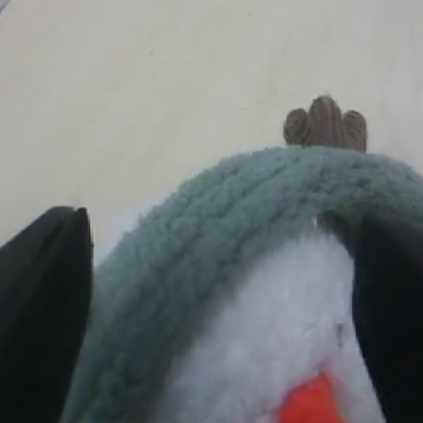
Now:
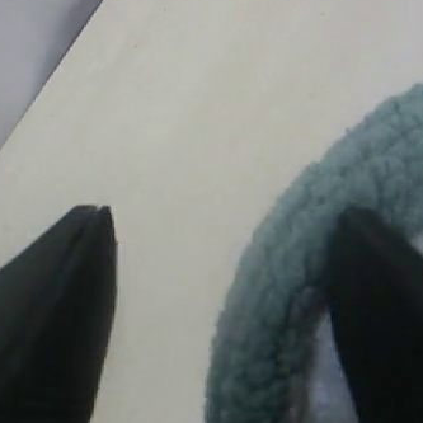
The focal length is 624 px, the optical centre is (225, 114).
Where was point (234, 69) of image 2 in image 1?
[75, 135]
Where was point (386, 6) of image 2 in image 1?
[206, 90]
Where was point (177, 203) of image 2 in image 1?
hidden
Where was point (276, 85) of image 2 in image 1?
[110, 153]
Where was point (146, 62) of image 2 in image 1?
out of view
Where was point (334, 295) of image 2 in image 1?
on the gripper
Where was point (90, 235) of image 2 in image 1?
on the gripper
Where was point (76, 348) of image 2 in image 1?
on the gripper
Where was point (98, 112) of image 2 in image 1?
out of view
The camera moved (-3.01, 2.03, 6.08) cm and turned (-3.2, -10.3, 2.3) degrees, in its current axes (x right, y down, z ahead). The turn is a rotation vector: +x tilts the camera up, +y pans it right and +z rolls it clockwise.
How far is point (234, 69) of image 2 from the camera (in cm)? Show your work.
Same point in image 1: (75, 135)
Lens distortion: small
Corrected for the turn = (75, 135) rotated by (3.2, 10.3, -2.3) degrees = (190, 104)
Disparity in x = 190 - 234 = -44 px
Pixels from centre = 190 - 225 = -35 px
Depth = (focal length · move right - pixels from centre · move ahead) / disparity = (624 · (-3.01) - (-35) · 6.08) / (-44) = (-1878.24 - (-212.8)) / (-44) = -1665.44 / (-44) = 37.9 cm
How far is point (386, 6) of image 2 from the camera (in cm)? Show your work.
Same point in image 1: (206, 90)
Lens distortion: small
Corrected for the turn = (206, 90) rotated by (3.2, 10.3, -2.3) degrees = (317, 53)
Disparity in x = 317 - 386 = -69 px
Pixels from centre = 317 - 225 = 92 px
Depth = (focal length · move right - pixels from centre · move ahead) / disparity = (624 · (-3.01) - 92 · 6.08) / (-69) = (-1878.24 - 559.36) / (-69) = -2437.6 / (-69) = 35.3 cm
